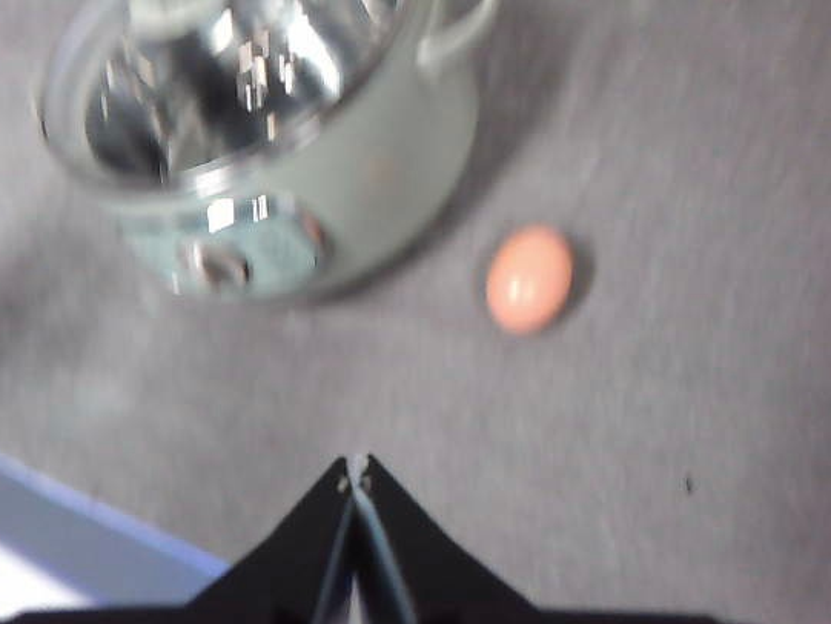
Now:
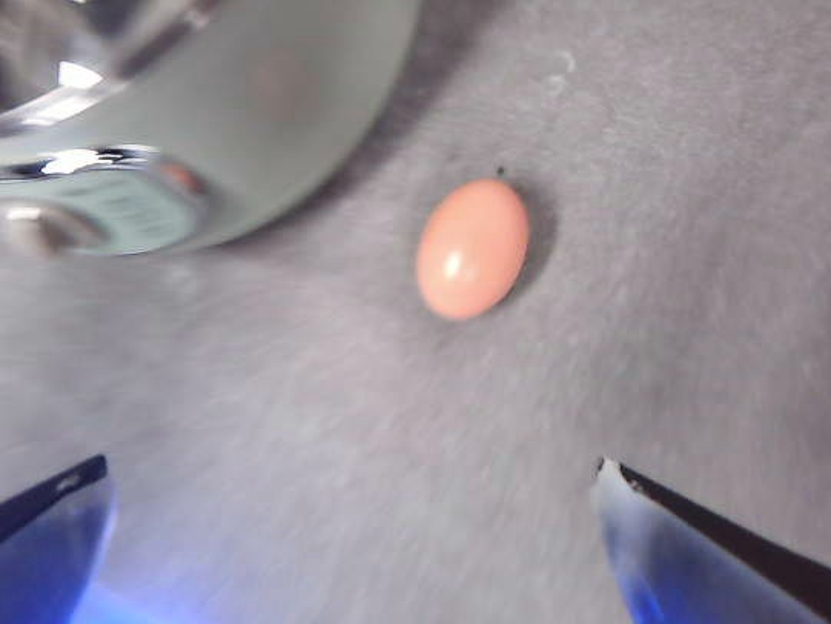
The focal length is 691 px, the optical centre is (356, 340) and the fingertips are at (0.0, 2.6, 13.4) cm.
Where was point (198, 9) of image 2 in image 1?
[331, 113]
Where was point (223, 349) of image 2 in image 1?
[330, 373]
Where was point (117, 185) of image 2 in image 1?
[264, 229]
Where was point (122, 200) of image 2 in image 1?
[266, 242]
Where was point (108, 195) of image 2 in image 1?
[256, 238]
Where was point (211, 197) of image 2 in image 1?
[329, 247]
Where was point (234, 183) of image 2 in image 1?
[347, 236]
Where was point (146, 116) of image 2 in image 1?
[292, 181]
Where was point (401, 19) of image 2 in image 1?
[466, 132]
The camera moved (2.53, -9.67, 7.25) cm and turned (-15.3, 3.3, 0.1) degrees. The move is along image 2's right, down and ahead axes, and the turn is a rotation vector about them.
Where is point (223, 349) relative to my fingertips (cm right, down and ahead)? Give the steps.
In image 1: (330, 373)
Lens distortion: small
With the camera's turn undone = (330, 373) rotated by (15.3, -3.3, -0.1) degrees = (289, 186)
Shift in y = 186 - 349 = -163 px
Pixels from centre = 186 - 340 = -154 px
Depth = (focal length * move down - pixels from centre * move ahead) / shift = (691 * (-9.67) - (-154) * 7.25) / (-163) = (-6681.97 - (-1116.5)) / (-163) = -5565.47 / (-163) = 34.1 cm
Right of the camera = (x - centre x) * depth / focal length = (223 - 356) * 34.1 / 691 = -6.6 cm
Down from the camera = (y - centre y) * depth / focal length = (349 - 340) * 34.1 / 691 = 0.4 cm
Offset = (right, down, depth) - fingertips = (-6.6, 0.4, 34.1) - (0.0, 2.6, 13.4) = (-6.6, -2.2, 20.7) cm
Between the fingers? no
